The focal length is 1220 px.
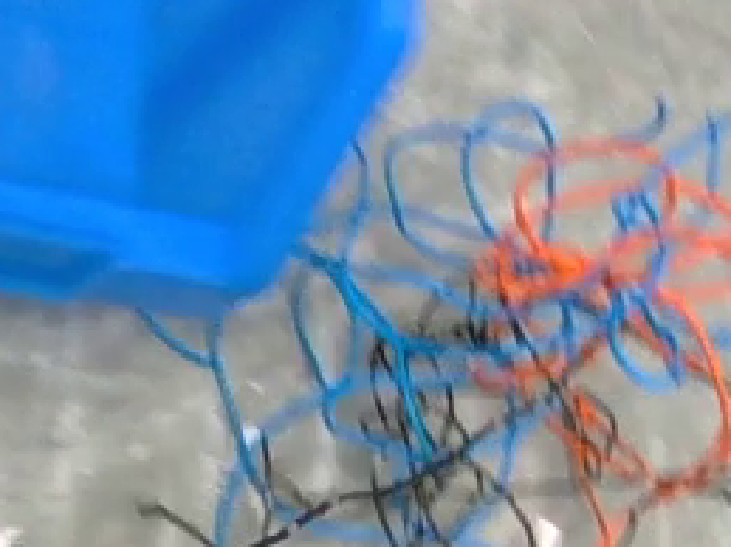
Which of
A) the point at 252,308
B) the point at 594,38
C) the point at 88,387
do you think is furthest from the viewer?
the point at 594,38

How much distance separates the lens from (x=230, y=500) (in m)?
0.336

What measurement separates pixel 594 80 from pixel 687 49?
0.049 m

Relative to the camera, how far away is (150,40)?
0.357 m

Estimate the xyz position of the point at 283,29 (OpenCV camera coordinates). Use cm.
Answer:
(-2.0, -5.5, 29.0)

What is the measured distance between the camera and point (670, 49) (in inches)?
19.25

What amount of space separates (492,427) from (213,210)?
0.445 feet

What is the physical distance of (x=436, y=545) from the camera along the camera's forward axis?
37.1 centimetres

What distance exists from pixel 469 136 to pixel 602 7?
0.282 feet

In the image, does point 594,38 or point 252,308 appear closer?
point 252,308

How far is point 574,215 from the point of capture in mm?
440

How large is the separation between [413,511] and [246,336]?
0.072 metres

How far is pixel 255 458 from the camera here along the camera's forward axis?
1.130 ft

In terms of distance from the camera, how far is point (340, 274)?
0.378 m

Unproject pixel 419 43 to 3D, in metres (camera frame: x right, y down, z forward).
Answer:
(0.014, -0.073, 0.423)

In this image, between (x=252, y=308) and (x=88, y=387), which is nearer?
(x=88, y=387)

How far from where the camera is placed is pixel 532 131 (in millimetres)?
440

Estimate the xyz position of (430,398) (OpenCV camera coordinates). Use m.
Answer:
(0.018, 0.039, 0.385)

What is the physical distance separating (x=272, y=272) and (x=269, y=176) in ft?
0.078

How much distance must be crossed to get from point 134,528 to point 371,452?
0.080 meters

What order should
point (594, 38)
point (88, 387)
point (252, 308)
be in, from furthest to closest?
point (594, 38) → point (252, 308) → point (88, 387)

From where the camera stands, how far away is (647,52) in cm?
48.2
